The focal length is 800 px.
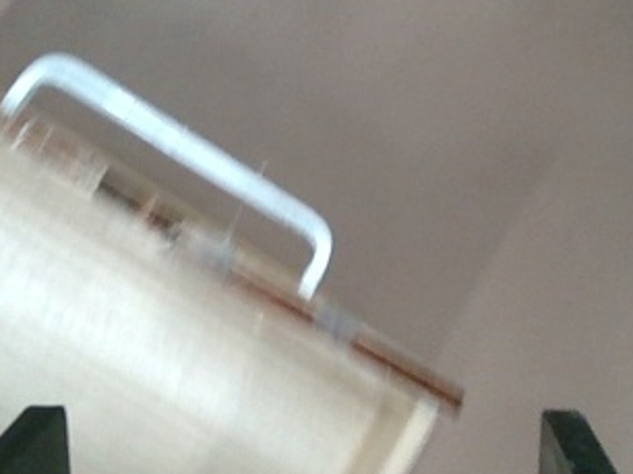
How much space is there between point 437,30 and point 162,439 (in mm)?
309

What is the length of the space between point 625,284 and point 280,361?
0.262 m

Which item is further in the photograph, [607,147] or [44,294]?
[607,147]

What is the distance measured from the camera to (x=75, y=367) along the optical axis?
438mm

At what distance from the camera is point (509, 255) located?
548 mm

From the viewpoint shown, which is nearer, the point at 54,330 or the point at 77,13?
the point at 54,330

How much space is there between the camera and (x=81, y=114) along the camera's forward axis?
50.9cm

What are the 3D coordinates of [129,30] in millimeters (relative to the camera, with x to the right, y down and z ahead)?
(-120, -133, 508)

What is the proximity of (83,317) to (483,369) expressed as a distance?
0.266 metres

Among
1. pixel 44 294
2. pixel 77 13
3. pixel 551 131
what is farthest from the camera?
pixel 551 131

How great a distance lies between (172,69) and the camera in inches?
20.21

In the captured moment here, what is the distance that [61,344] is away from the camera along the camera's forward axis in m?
0.437

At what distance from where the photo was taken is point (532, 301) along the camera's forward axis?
1.810 ft

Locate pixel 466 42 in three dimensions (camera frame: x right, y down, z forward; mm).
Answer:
(103, -133, 534)

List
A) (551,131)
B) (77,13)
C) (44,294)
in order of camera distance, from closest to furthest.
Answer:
1. (44,294)
2. (77,13)
3. (551,131)

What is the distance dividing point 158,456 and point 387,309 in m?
0.176

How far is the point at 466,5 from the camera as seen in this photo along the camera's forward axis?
533 millimetres

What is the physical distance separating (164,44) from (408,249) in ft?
0.685

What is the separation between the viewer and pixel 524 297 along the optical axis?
1.806ft

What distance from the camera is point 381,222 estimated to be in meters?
0.536

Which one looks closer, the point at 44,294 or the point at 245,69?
the point at 44,294

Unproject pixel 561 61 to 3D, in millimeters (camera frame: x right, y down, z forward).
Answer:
(171, -123, 543)

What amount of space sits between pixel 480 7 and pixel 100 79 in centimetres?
25.8
